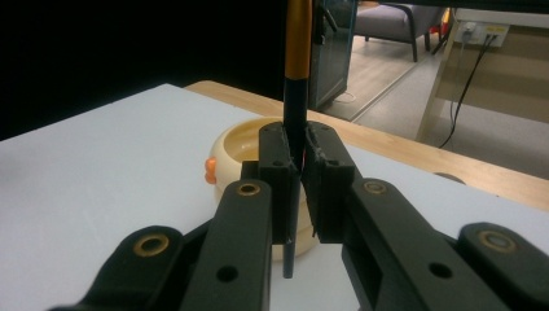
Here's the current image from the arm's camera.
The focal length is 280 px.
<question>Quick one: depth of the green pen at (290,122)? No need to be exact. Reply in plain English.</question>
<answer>I can't see the green pen here.</answer>
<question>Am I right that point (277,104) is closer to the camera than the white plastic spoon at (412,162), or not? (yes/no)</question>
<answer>There isn't a white plastic spoon in this view.</answer>
<question>slim black-and-orange pen visible? (yes/no)</question>
<answer>Yes.</answer>
